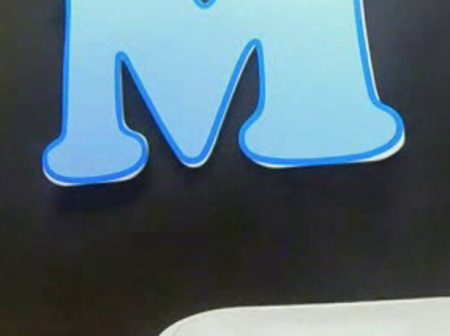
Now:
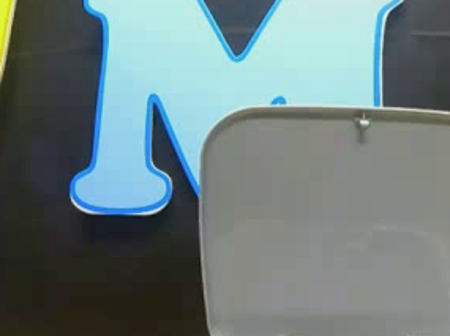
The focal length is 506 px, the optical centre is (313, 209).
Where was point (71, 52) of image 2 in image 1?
[36, 24]
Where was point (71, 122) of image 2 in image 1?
[41, 94]
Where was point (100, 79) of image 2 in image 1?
[66, 45]
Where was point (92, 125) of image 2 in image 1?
[61, 93]
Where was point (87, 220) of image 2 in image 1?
[64, 193]
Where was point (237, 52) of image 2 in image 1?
out of view
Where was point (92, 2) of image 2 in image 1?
out of view
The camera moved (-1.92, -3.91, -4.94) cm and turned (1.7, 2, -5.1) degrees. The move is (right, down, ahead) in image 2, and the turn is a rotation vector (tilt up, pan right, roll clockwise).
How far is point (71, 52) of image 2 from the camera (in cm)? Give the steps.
In image 1: (36, 24)
Lens distortion: too large to triangulate
Depth ≈ 48.8 cm
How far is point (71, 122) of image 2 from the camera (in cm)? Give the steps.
In image 1: (41, 94)
Lens distortion: too large to triangulate
Depth ≈ 49.9 cm
